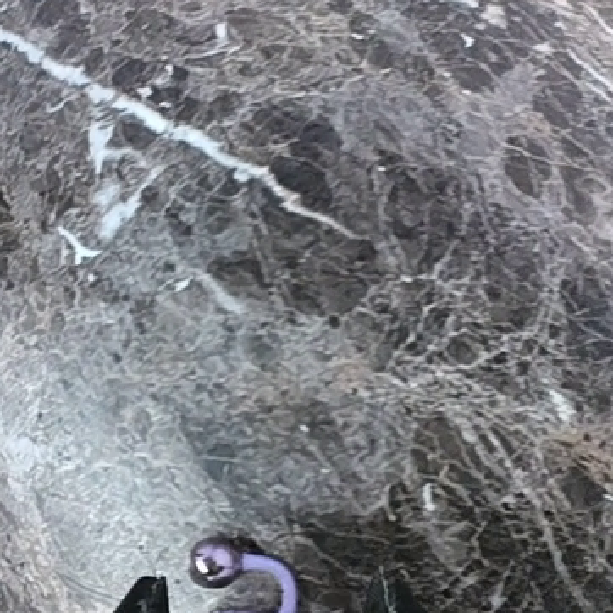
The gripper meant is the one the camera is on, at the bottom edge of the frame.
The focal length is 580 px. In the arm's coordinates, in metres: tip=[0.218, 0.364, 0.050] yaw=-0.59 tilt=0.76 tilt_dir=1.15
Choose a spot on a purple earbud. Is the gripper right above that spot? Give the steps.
Purple earbud: at (222, 561)
Going straight down, the gripper lands at: (293, 572)
Offset right in the image ≈ -0.017 m
Offset up in the image ≈ 0.003 m
Image right, in the arm's axes = (cos(yaw), sin(yaw)) = (cos(-0.59), sin(-0.59)) = (0.831, -0.556)
Image up, in the arm's axes = (-sin(yaw), cos(yaw)) = (0.556, 0.831)
Move = offset right · image right + offset up · image up = -0.017 · (0.831, -0.556) + 0.003 · (0.556, 0.831) = (-0.012, 0.012) m
Goal = tip + move = (0.218, 0.364) + (-0.012, 0.012) = (0.206, 0.376) m
Distance to move = √((-0.012)² + 0.012²) = 0.017 m
Lined up (within 0.02 m)? 0.017 < 0.02, so yes
